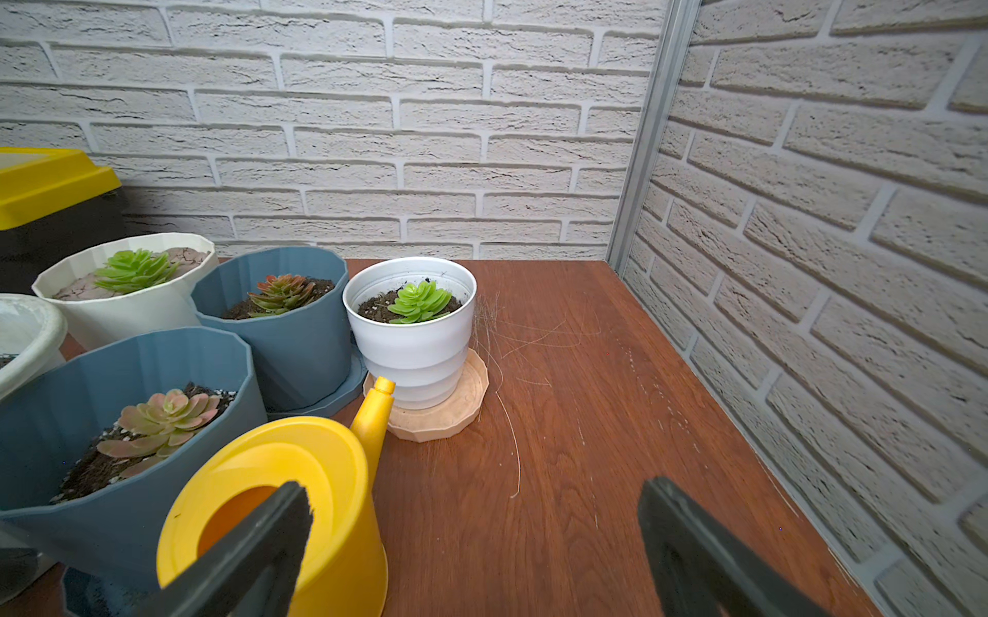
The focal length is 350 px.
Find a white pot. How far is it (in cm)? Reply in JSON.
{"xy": [417, 354], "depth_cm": 30.7}
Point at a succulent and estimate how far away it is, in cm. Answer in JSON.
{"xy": [135, 271], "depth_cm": 34.6}
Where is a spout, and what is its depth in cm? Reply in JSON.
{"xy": [368, 427], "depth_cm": 23.0}
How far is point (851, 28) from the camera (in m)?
0.308
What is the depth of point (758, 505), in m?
0.308
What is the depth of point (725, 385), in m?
0.456
